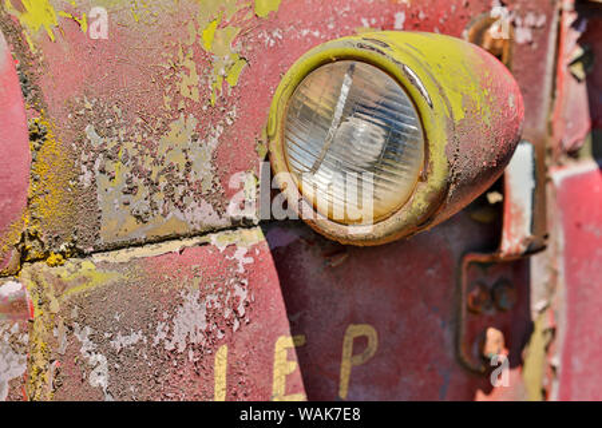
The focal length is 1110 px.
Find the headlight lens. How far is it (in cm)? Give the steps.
Location: (353, 142)
Opposite edges: (333, 63), (372, 222)
Apparent span = sqrt((372 - 333)**2 + (222 - 63)**2) = 164 px
True span ~ 17.1 cm
Distance = focal length * true span / apparent span = 1110 * 17.1 / 164 = 115.7 cm
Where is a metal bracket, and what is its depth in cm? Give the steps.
Location: (510, 242)
Opposite edges: (462, 363), (534, 149)
Apparent span = sqrt((534 - 462)**2 + (363 - 149)**2) = 226 px
True span ~ 29.3 cm
Distance = focal length * true span / apparent span = 1110 * 29.3 / 226 = 143.9 cm
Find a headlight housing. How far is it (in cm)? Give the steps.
Location: (391, 131)
Opposite edges: (273, 169), (519, 94)
Apparent span = sqrt((519 - 273)**2 + (169 - 94)**2) = 257 px
True span ~ 26.9 cm
Distance = focal length * true span / apparent span = 1110 * 26.9 / 257 = 116.2 cm
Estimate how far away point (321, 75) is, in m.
1.179
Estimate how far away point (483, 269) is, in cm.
148.2
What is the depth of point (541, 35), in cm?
145.4
